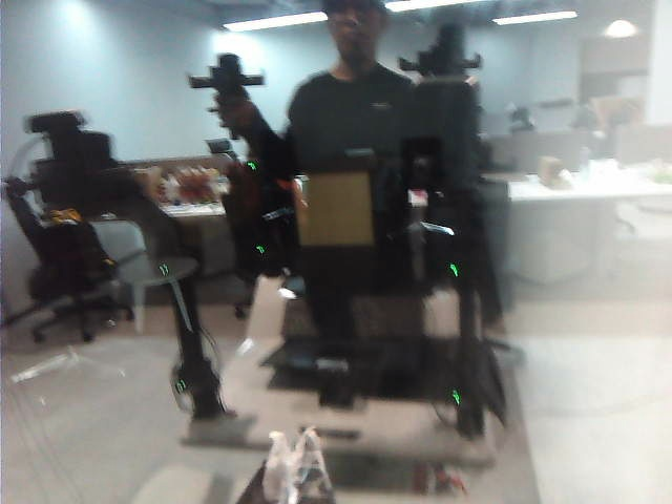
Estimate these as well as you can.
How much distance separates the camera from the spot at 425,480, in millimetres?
The camera is 935 millimetres from the spot at 425,480.
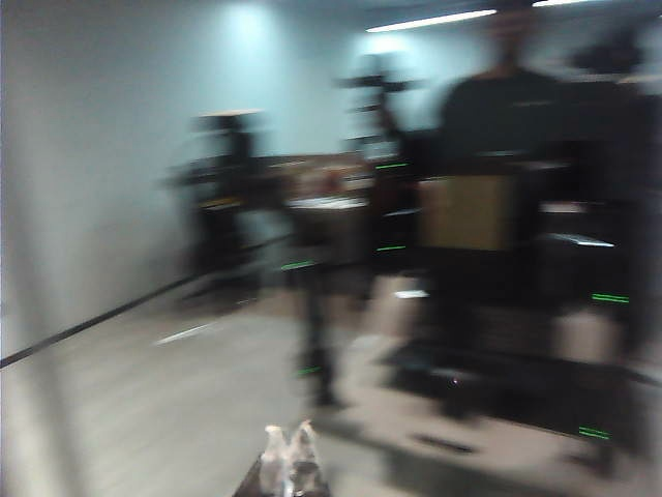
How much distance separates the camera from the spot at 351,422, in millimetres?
The camera is 1096 millimetres from the spot at 351,422.
